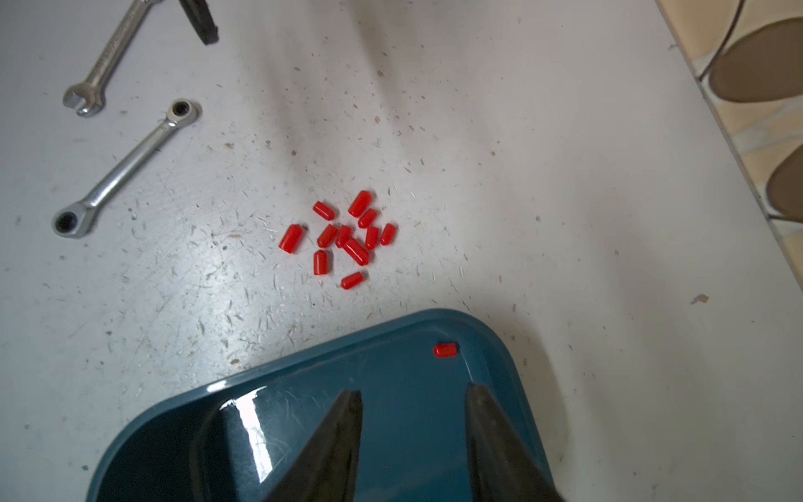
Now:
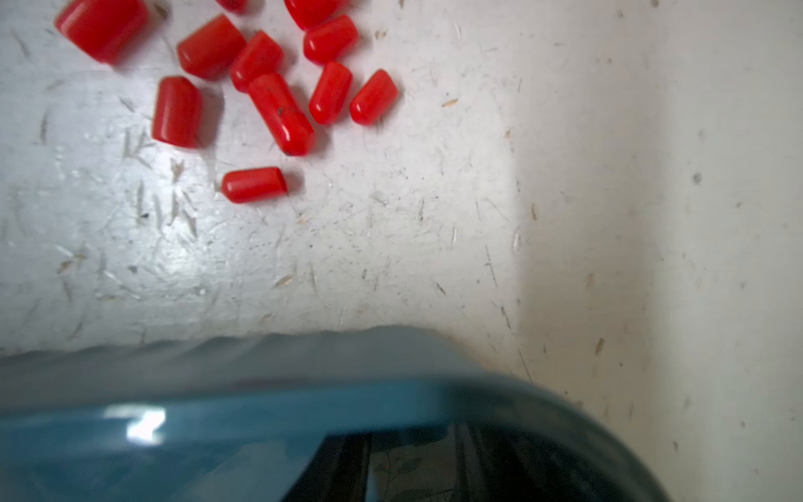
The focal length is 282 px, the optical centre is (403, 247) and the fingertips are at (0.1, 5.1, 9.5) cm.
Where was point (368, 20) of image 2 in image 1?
[378, 204]
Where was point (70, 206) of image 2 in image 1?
[288, 308]
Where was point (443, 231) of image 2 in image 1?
[428, 277]
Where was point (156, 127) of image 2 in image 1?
[314, 269]
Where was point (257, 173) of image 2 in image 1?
[352, 276]
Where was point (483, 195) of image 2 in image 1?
[441, 257]
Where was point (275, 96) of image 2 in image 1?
[352, 245]
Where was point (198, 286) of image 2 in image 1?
[337, 326]
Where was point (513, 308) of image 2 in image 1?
[468, 300]
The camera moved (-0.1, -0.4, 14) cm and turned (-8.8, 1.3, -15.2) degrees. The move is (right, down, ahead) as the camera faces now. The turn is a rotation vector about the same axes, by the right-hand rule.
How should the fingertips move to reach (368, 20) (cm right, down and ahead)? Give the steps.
Match in image 1: (378, 204)
Lens distortion: small
Corrected for the turn = (378, 204) rotated by (8.8, -1.3, 15.2) degrees = (389, 152)
Shift in y = 152 - 20 = 132 px
Pixels from centre = 152 - 247 = -95 px
Depth = (focal length * move down - pixels from centre * move ahead) / shift = (282 * (-0.4) - (-95) * 14) / 132 = (-112.8 - (-1330)) / 132 = 1217.2 / 132 = 9.2 cm
Right of the camera: about -1.2 cm
Down from the camera: about -7.0 cm
Offset = (right, down, depth) - fingertips = (-1.2, -7.0, 9.2) - (0.1, 5.1, 9.5) = (-1.3, -12.1, -0.3) cm
Between the fingers? no
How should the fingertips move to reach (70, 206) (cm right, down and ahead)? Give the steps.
Match in image 1: (288, 308)
Lens distortion: small
Corrected for the turn = (288, 308) rotated by (8.8, -1.3, 15.2) degrees = (276, 232)
Shift in x = 276 - 70 = 206 px
Pixels from centre = 276 - 403 = -127 px
Depth = (focal length * move right - pixels from centre * move ahead) / shift = (282 * (-0.1) - (-127) * 14) / 206 = (-28.2 - (-1778)) / 206 = 1749.8 / 206 = 8.5 cm
Right of the camera = (x - centre x) * depth / focal length = (70 - 403) * 8.5 / 282 = -10.0 cm
Down from the camera = (y - centre y) * depth / focal length = (206 - 247) * 8.5 / 282 = -1.2 cm
Offset = (right, down, depth) - fingertips = (-10.0, -1.2, 8.5) - (0.1, 5.1, 9.5) = (-10.1, -6.3, -1.0) cm
Between the fingers? no
